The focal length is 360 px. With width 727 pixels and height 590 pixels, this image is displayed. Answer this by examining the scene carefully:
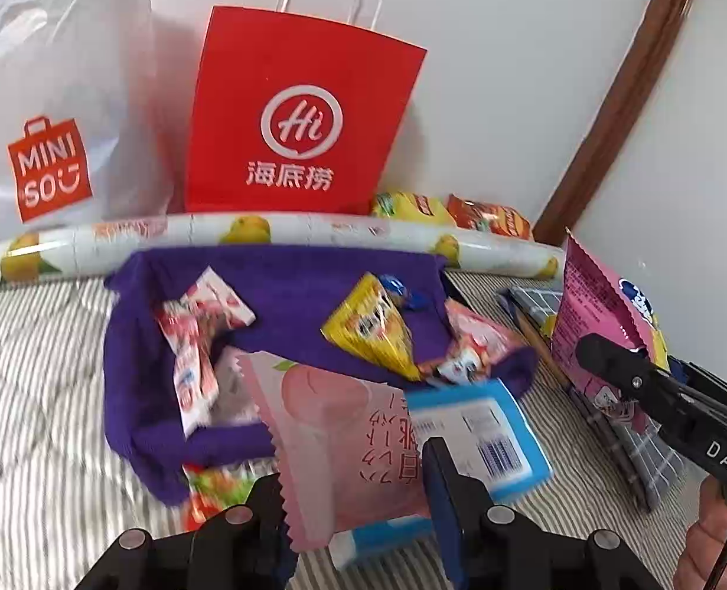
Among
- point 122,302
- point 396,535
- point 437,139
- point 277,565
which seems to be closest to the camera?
point 277,565

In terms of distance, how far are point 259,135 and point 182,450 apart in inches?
11.93

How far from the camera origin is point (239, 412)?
223mm

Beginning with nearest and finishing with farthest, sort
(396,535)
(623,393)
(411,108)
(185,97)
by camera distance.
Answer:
(623,393) → (396,535) → (185,97) → (411,108)

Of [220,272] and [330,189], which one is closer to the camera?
[220,272]

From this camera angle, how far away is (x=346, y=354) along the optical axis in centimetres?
31.2

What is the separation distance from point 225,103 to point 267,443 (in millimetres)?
309

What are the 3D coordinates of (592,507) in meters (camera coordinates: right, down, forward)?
(0.219, 0.191, 0.248)

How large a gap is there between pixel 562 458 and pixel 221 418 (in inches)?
12.28

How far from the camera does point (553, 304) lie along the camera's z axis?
1.534 ft

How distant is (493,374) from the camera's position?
0.307 metres

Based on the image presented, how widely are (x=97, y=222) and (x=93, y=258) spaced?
39 millimetres

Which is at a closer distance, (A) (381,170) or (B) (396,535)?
(B) (396,535)

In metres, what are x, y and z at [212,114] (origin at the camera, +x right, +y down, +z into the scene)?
(-0.146, -0.184, 0.307)

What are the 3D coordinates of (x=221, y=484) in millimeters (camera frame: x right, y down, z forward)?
(-70, 90, 150)

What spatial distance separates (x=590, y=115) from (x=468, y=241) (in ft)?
1.456

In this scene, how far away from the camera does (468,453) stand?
0.658 ft

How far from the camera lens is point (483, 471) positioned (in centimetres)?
19.3

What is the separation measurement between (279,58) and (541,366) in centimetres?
44.6

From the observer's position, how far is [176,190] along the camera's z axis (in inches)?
15.01

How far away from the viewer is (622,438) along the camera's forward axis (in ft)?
0.967

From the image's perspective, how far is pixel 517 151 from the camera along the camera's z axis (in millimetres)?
594

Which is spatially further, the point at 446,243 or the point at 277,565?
the point at 446,243
